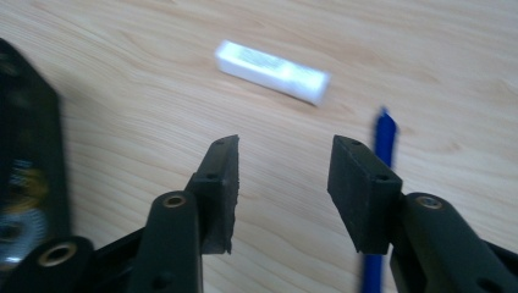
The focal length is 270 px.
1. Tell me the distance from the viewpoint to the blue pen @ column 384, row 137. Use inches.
7.4 in
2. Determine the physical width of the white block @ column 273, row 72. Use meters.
0.025 m
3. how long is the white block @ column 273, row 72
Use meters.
0.092 m
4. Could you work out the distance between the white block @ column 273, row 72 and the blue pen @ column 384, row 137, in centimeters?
9.4 cm
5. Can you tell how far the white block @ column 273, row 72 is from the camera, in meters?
0.201 m
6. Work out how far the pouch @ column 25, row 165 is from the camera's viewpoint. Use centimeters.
16.6 cm
